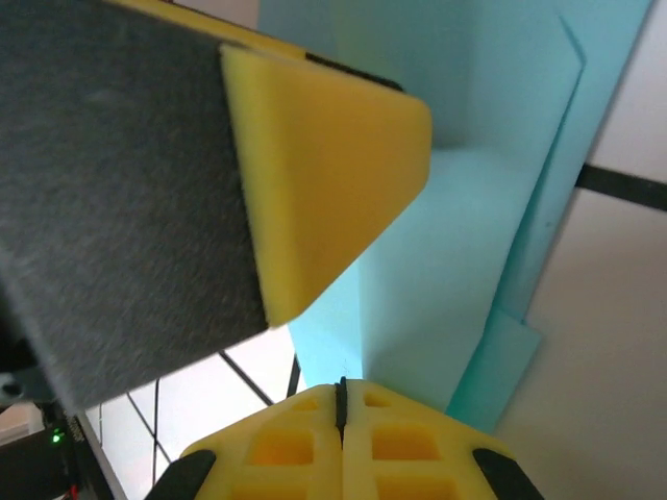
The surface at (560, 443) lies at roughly eight centimetres from the camera.
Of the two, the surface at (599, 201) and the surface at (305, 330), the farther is the surface at (305, 330).
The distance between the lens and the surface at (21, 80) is four centimetres.
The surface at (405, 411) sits seven centimetres from the camera.
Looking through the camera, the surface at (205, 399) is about eighteen centimetres away.
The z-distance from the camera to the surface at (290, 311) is six centimetres.
